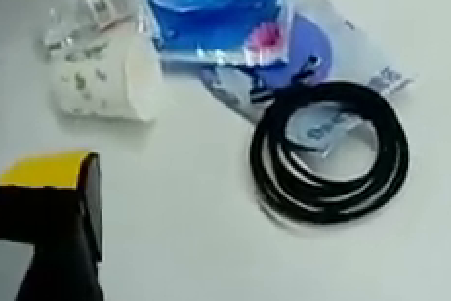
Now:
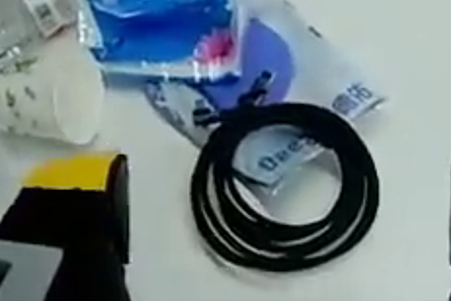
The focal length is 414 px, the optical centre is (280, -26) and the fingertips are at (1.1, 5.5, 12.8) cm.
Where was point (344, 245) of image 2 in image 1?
[381, 199]
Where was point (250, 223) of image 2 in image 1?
[301, 183]
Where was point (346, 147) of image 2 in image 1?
[381, 119]
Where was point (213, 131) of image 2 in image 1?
[267, 108]
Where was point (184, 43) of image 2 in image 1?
[236, 34]
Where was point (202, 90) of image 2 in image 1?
[254, 74]
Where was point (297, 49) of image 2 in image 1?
[335, 40]
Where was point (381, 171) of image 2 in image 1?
[410, 138]
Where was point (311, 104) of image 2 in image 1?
[353, 83]
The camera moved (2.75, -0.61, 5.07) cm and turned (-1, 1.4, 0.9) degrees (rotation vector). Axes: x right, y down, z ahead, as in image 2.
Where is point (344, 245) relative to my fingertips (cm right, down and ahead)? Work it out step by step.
In image 1: (381, 199)
Lens distortion: too large to triangulate
Estimated depth ≈ 18.5 cm
Right of the camera ≈ 3.4 cm
Down from the camera ≈ 14.5 cm
From the fingertips = (right, down, depth) − fingertips = (3.4, 14.5, 18.5) − (1.1, 5.5, 12.8) = (2.3, 9.0, 5.7) cm
Would closing now pinch that exact spot? no
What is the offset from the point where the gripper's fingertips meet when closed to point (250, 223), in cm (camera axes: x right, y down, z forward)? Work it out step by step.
In image 1: (301, 183)
Lens distortion: too large to triangulate
Estimated depth ≈ 19.8 cm
Right of the camera ≈ -1.6 cm
Down from the camera ≈ 13.8 cm
From the fingertips = (right, down, depth) − fingertips = (-1.6, 13.8, 19.8) − (1.1, 5.5, 12.8) = (-2.7, 8.3, 7.0) cm
Would closing now pinch that exact spot? no
